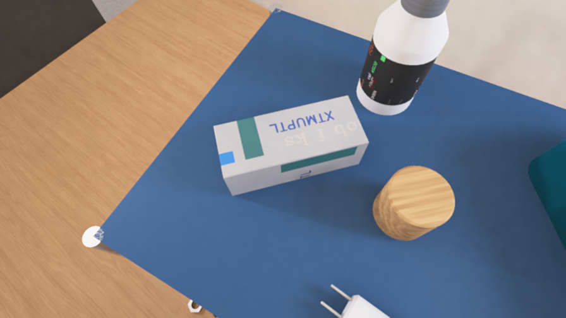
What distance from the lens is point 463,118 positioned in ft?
0.903

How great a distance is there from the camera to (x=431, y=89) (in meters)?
0.290

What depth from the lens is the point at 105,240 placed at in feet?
0.767

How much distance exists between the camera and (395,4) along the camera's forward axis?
21.2 cm

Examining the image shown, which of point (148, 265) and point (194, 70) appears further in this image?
point (194, 70)

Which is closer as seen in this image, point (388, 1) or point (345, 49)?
point (345, 49)

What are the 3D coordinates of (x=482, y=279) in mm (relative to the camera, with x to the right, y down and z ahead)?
(142, 86, 215)

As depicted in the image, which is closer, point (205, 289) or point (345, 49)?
point (205, 289)

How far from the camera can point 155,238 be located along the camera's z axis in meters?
0.233

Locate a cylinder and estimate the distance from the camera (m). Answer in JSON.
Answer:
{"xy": [413, 203], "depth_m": 0.196}

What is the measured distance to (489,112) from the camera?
27.7cm

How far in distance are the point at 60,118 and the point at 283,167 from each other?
804mm

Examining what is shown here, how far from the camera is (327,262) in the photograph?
0.731ft

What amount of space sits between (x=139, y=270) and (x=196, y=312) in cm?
15.0

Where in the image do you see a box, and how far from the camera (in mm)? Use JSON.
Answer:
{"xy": [290, 144], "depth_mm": 223}

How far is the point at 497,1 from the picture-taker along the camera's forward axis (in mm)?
586

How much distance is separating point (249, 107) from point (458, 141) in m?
0.190

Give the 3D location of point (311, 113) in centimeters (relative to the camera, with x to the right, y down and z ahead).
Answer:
(2.2, -3.6, 23.5)

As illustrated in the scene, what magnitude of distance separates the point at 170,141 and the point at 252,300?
152 mm
